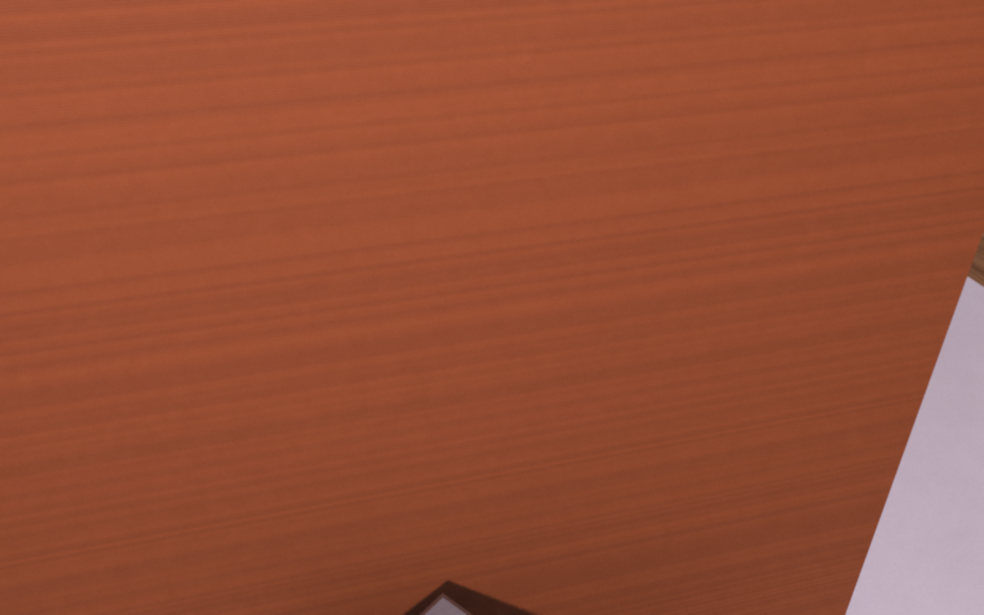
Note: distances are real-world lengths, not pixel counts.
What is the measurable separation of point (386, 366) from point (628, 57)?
0.055 m

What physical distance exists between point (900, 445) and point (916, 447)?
0.296 feet

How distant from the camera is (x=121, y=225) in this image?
108mm

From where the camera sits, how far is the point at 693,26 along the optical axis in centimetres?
11.3

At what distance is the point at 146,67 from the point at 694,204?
74 mm

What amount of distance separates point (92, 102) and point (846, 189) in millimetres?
103

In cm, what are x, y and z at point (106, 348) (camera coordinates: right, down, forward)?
(-5.0, 0.5, 11.7)

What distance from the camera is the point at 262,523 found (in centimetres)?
14.1

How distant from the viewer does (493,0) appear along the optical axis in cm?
10.4

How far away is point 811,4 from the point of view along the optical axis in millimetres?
115

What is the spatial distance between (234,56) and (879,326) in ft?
0.368

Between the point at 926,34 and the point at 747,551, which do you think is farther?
the point at 747,551

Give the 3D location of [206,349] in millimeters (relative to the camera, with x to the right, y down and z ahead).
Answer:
(-39, 6, 121)

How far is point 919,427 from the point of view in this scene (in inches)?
10.16

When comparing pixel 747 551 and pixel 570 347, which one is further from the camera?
pixel 747 551

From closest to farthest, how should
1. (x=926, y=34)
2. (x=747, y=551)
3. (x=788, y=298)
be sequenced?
1. (x=926, y=34)
2. (x=788, y=298)
3. (x=747, y=551)

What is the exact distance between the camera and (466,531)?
0.506ft

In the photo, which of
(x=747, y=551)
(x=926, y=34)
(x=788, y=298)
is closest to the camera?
(x=926, y=34)

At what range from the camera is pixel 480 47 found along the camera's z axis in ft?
0.352

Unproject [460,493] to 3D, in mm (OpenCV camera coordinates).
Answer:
(-5, 31, 149)

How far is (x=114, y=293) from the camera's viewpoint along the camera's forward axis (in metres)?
0.113

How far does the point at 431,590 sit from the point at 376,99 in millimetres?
93
